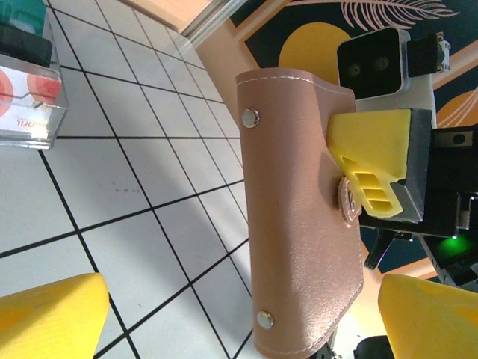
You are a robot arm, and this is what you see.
Prompt: What is the projected distance from the fingertips to the card holder at (x=299, y=209) along the approach direction?
Response: The approach-axis offset between the TCP and the card holder at (x=299, y=209) is 2.5 cm.

Prompt: How far forward along the gripper's pointing direction does the pale card at (x=26, y=105) sit relative to the gripper's fingertips?
Response: Projected onto the approach axis, the distance from the fingertips to the pale card at (x=26, y=105) comes to 18.2 cm.

Prompt: Lateral shift needed to align the end effector with the card holder at (x=299, y=209)?
Response: The arm's lateral step to align the jaws with the card holder at (x=299, y=209) is 2.1 cm to the right.

Prompt: How far is the pale card at (x=26, y=105) laterally from where the fingertips are?
Response: Compared with the fingertips, the pale card at (x=26, y=105) sits off to the side by 18.2 cm to the left.

